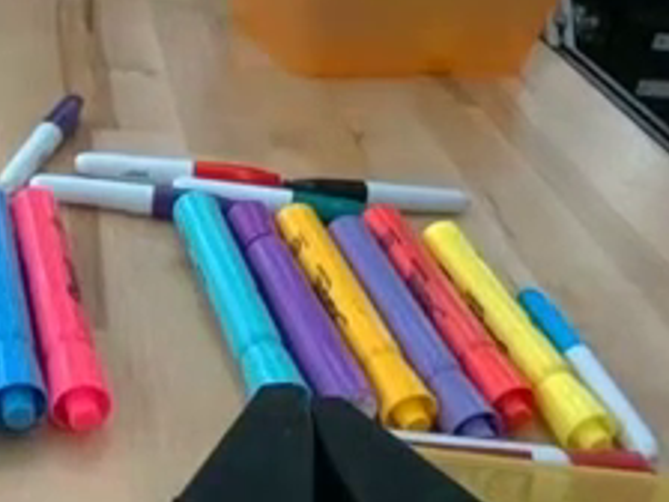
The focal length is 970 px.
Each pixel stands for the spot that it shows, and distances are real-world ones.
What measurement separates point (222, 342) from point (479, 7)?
0.339 m

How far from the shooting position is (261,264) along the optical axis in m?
0.362

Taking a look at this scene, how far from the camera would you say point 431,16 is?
1.930ft

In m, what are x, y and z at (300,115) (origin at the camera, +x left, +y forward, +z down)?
(0.020, 0.528, -0.074)

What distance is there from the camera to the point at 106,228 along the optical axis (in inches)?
15.26

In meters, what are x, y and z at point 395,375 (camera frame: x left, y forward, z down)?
(-0.019, 0.313, 0.040)

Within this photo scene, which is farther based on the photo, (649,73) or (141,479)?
(649,73)

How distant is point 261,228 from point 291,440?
29.4 cm

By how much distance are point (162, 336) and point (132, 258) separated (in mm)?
49

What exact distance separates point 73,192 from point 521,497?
0.248m

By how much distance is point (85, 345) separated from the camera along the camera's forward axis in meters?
0.295

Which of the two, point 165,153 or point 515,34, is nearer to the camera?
point 165,153

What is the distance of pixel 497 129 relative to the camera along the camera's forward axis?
1.824ft

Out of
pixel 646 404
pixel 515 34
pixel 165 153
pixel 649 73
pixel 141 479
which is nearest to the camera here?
pixel 141 479

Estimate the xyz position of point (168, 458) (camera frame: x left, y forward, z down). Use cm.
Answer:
(5.1, 28.9, 6.3)

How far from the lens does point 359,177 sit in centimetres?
47.7

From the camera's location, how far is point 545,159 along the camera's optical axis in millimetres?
535

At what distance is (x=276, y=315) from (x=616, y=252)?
0.190m

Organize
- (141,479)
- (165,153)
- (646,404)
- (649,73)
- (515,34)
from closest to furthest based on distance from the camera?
(141,479) < (646,404) < (165,153) < (515,34) < (649,73)

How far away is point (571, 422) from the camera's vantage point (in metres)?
0.315

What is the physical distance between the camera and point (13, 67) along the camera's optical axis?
0.510m

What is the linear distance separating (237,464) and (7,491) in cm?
20.5

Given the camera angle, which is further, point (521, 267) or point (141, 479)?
point (521, 267)
